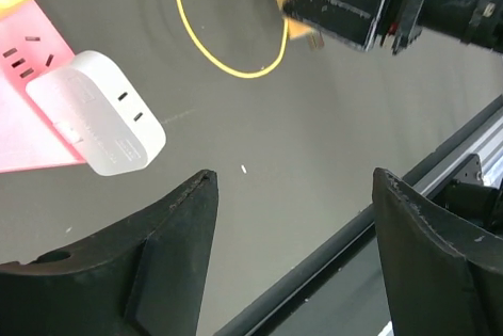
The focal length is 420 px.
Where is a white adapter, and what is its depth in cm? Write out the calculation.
Pixel: (95, 108)
Edge pixels: (62, 66), (143, 166)
Size in the image = sqrt((143 - 62)^2 + (166 - 66)^2) = 129 px
True size ≈ 6.3 cm
Distance = focal length * true size / size in the image = 420 * 6.3 / 129 = 20.5 cm
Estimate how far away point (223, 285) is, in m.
0.35
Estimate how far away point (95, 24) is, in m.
0.27
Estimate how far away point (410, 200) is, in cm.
11.0
